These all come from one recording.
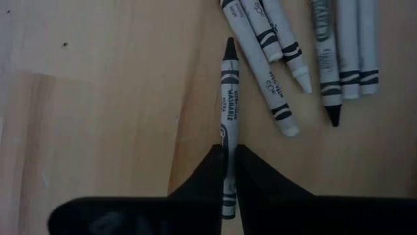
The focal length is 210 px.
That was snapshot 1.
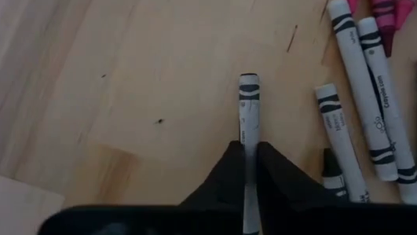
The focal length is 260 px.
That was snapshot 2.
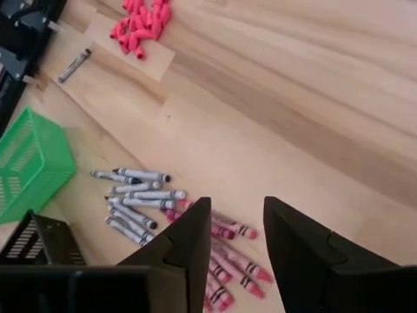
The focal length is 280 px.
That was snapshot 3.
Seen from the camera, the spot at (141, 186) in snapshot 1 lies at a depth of 4.1 inches.
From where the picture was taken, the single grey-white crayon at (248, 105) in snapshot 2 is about 4.2 inches away.
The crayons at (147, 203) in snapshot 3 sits 12.4 inches from the camera.
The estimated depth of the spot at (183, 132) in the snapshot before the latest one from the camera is 4.4 inches.
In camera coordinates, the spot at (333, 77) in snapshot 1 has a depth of 3.6 inches.
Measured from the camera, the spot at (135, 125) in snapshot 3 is 14.1 inches away.
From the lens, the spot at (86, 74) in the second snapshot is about 4.5 inches away.
